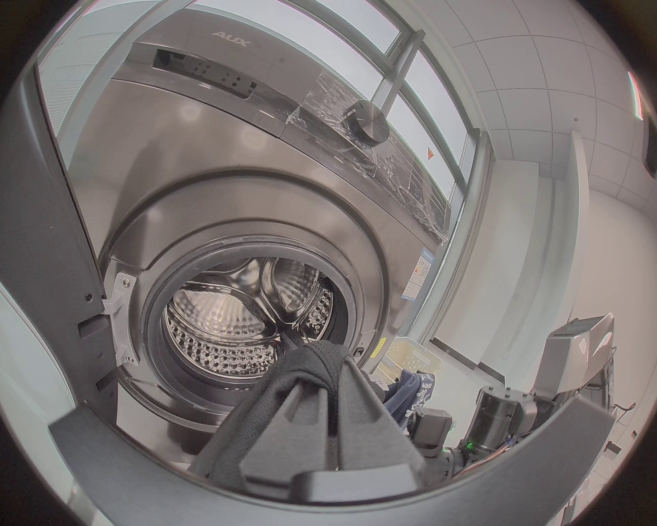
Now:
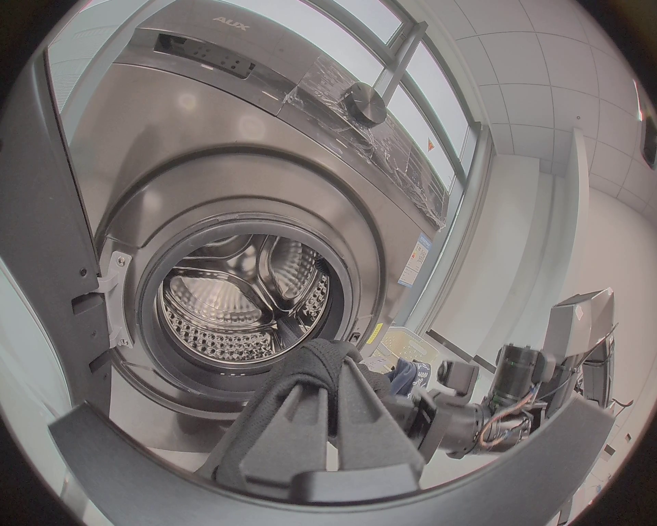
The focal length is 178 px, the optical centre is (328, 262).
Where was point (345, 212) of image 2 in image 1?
[349, 232]
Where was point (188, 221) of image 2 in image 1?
[193, 243]
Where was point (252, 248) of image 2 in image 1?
[255, 262]
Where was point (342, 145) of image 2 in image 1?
[345, 166]
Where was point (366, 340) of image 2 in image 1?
[370, 355]
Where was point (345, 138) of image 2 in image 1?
[349, 159]
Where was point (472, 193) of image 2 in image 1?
[473, 201]
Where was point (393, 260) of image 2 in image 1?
[396, 275]
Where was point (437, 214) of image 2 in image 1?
[439, 229]
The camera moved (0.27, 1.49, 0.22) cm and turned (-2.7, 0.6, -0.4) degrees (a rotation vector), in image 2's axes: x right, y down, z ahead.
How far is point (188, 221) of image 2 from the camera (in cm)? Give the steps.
Match in image 1: (193, 243)
Lens distortion: too large to triangulate
Depth ≈ 14.8 cm
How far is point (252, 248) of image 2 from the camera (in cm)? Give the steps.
Match in image 1: (255, 262)
Lens distortion: small
Without the rotation = (255, 262) rotated by (2.7, -0.6, 0.4) degrees = (253, 253)
Shift in y = 253 − 248 = 5 px, too small to triangulate
Depth ≈ 45.2 cm
